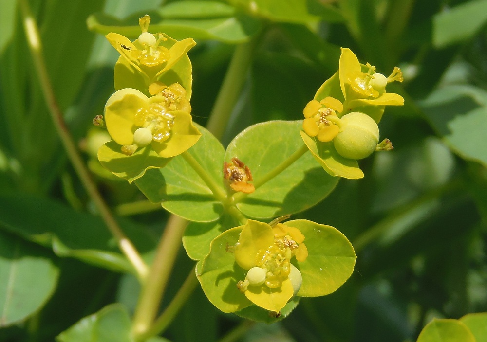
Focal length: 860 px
Please work out how wide the plant stem in background seen at 159,275 is. About 0.1 in.
Measure how far the plant stem in background seen at 159,275 and the green seed capsule seen at 356,136 are from each other. 1.3 in
Depth-wise, which is further back, the green seed capsule seen at 356,136 or the plant stem in background seen at 159,275? The plant stem in background is the farther one.
What depth does the camera see the yellow-green inflorescence seen at 343,114 at? Roughly 3.3 in.
